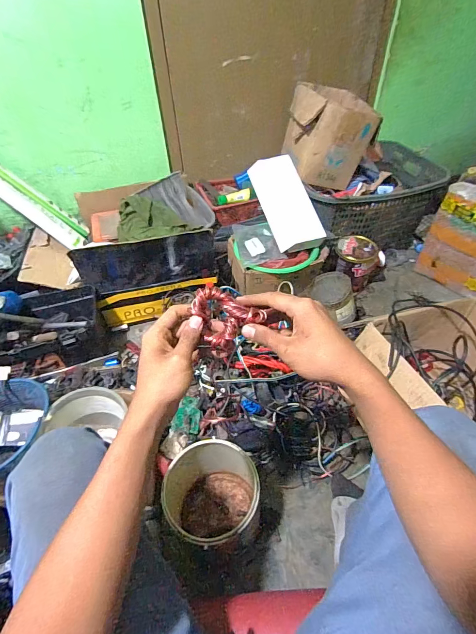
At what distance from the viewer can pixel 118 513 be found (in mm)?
329

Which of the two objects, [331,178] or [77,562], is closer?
[77,562]

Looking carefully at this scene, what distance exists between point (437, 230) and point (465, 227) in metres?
0.086

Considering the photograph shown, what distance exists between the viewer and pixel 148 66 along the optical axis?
100.5 cm

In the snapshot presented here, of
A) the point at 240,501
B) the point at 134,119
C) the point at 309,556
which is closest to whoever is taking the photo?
the point at 309,556

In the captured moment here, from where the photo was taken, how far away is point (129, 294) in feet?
3.620

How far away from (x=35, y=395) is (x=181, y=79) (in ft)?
3.374

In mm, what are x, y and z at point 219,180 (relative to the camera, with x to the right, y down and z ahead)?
(-73, -538, 1318)

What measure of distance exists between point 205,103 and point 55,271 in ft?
2.485

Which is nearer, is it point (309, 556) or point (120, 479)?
point (120, 479)

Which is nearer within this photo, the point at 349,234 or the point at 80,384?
the point at 80,384

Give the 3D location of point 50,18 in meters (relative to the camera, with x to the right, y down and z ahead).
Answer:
(-0.489, -0.780, 0.870)

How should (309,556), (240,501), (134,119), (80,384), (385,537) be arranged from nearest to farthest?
(385,537)
(309,556)
(240,501)
(80,384)
(134,119)

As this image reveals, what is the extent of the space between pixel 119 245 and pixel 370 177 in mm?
885

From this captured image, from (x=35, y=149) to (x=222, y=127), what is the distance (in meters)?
0.629

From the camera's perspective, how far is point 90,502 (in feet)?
1.074

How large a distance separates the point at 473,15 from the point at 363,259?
90.0cm

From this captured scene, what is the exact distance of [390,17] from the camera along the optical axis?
108.0 cm

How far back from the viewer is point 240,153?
128.6cm

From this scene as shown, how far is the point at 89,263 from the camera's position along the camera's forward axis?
3.272ft

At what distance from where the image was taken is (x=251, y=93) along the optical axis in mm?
1163

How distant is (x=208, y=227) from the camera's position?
1.098 metres

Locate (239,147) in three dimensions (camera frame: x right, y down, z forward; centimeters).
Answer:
(0.6, -64.5, 127.2)
